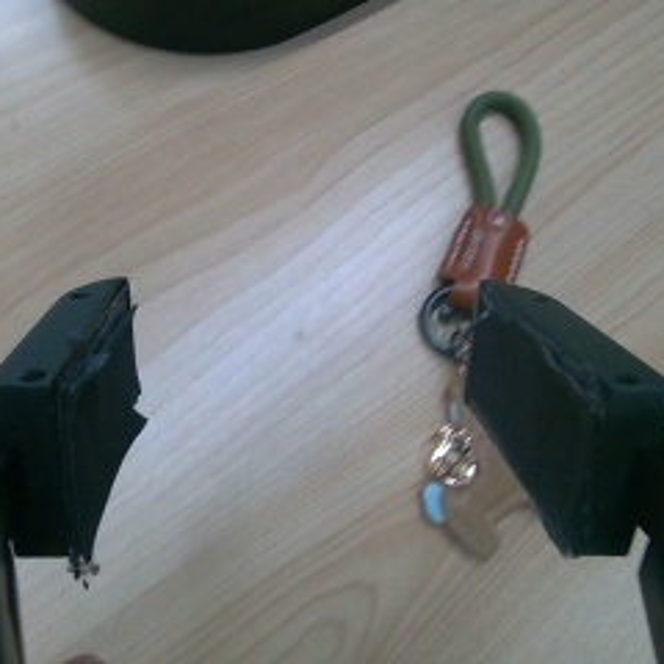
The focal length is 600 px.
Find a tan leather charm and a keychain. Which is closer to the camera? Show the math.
Tan leather charm: at (488, 247), depth: about 21.4 cm
Keychain: at (471, 493), depth: about 18.9 cm
Depths: 18.9 < 21.4
Answer: keychain
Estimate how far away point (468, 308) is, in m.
0.209
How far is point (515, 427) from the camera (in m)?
0.096
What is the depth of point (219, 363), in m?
0.203
